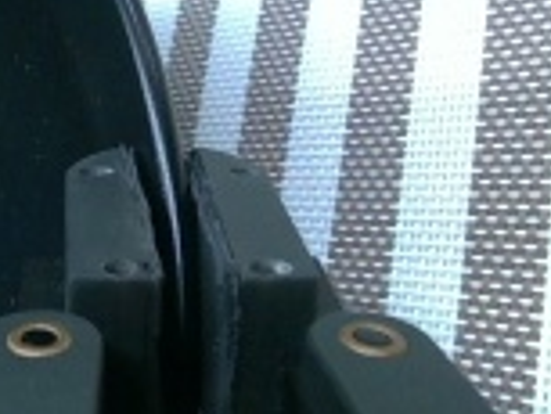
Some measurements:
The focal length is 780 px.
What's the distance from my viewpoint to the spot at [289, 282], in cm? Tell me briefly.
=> The spot at [289, 282] lies at roughly 7.6cm from the camera.
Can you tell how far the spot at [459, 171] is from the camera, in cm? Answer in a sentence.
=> The camera sees the spot at [459, 171] at a depth of 13.3cm.
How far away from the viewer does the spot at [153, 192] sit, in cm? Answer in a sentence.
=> The spot at [153, 192] has a depth from the camera of 9.8cm.
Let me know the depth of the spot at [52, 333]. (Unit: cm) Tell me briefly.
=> The spot at [52, 333] lies at roughly 6.8cm from the camera.
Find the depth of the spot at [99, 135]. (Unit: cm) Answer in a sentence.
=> The picture puts the spot at [99, 135] at a depth of 11.6cm.
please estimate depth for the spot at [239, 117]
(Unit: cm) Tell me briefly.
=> The depth of the spot at [239, 117] is 15.8cm.
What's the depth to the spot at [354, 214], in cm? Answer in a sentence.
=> The distance between the lens and the spot at [354, 214] is 14.0cm.
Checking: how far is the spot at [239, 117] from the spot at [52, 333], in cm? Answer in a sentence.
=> The Euclidean distance from the spot at [239, 117] to the spot at [52, 333] measures 9.6cm.
